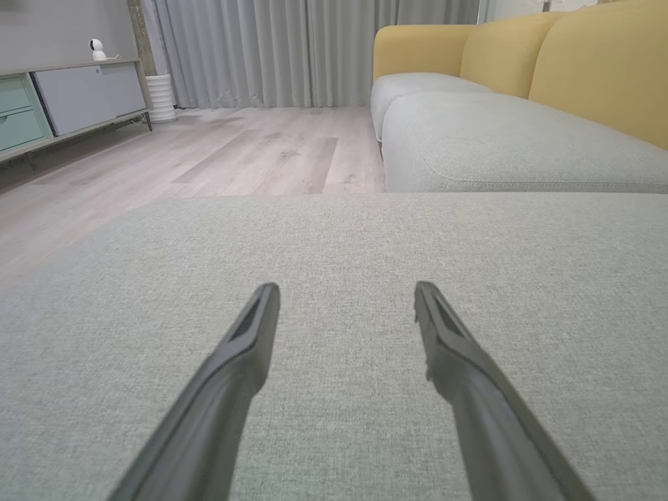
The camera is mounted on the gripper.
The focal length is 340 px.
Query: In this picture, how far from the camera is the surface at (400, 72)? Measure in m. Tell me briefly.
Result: The camera sees the surface at (400, 72) at a depth of 2.550m.
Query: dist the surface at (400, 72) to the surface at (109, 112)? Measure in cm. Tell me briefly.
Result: The distance from the surface at (400, 72) to the surface at (109, 112) is 198.8cm.
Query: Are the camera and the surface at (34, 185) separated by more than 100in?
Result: no
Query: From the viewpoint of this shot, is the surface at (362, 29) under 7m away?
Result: yes
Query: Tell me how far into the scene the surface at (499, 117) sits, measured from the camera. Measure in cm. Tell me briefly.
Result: The surface at (499, 117) is at a depth of 87.1cm.
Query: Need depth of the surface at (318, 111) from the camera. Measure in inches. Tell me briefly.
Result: Relative to the camera, the surface at (318, 111) sits at a depth of 126.4in.
